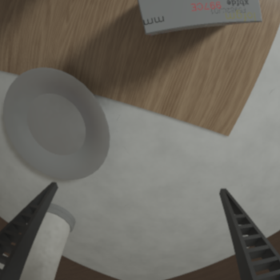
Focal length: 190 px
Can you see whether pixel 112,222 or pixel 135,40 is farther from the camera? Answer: pixel 112,222
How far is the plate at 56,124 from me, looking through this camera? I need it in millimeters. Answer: about 264 millimeters
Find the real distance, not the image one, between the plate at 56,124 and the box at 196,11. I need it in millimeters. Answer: about 234 millimeters
